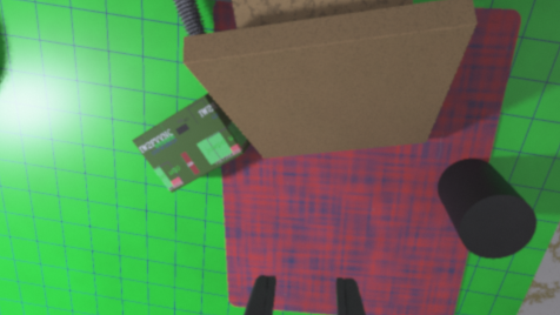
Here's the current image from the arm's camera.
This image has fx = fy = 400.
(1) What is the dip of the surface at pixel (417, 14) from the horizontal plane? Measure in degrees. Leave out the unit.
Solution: 38
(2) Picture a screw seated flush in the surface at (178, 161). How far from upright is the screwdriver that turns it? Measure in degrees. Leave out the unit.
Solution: 0
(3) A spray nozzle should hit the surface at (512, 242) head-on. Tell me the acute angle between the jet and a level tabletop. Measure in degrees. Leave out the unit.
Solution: 90
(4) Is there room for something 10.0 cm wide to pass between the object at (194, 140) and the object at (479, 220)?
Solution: yes
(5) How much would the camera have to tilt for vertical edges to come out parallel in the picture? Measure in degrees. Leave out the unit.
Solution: 68
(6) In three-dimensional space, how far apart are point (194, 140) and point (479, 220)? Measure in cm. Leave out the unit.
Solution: 19.9
